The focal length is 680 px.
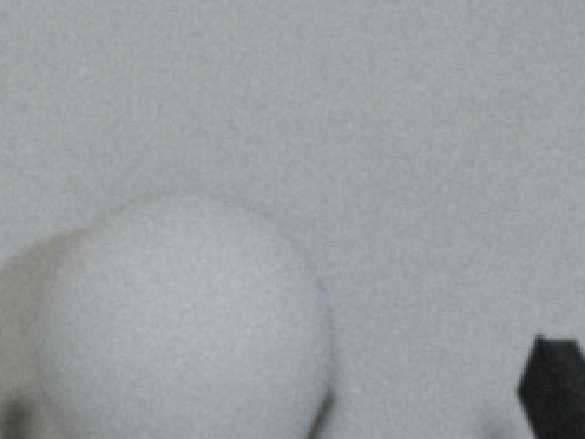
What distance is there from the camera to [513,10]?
8.31 inches

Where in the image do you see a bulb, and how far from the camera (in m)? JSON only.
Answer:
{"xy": [192, 409], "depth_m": 0.103}

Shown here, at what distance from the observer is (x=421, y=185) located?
7.37 inches

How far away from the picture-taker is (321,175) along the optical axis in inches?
7.09

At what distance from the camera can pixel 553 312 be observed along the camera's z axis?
188 millimetres

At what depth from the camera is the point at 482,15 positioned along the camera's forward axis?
208mm

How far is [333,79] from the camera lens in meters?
0.19

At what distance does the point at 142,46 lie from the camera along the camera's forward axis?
176mm
